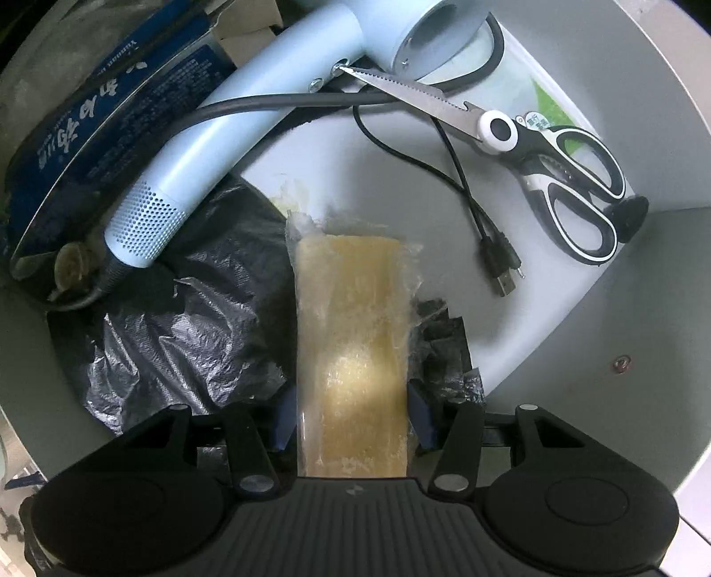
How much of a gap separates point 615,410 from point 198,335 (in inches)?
8.45

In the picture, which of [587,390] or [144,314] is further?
[144,314]

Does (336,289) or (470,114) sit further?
(470,114)

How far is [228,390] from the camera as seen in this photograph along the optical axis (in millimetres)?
170

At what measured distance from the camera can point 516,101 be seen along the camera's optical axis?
17.5 cm

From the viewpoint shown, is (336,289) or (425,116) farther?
(425,116)

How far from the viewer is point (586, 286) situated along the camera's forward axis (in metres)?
0.190

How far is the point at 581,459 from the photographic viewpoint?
0.060m

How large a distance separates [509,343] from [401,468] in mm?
120

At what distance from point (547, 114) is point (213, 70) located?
0.218 m

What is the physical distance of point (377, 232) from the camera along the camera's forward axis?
0.187 metres

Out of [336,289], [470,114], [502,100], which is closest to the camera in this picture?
[336,289]

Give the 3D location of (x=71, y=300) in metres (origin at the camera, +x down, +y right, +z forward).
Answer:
(-0.006, -0.194, 0.164)

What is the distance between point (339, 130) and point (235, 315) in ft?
0.402

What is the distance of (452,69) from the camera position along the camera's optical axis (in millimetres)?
170

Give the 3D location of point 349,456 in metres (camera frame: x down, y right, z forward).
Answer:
(0.056, -0.002, 0.117)

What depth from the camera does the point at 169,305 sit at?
165 millimetres

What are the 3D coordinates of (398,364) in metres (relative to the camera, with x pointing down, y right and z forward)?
(0.021, 0.016, 0.125)

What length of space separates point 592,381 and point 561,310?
0.227 feet

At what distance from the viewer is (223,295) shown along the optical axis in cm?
16.7

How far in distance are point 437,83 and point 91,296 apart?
25.7cm

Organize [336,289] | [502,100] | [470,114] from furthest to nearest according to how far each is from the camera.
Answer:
[502,100], [470,114], [336,289]

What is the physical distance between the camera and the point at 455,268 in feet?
0.631
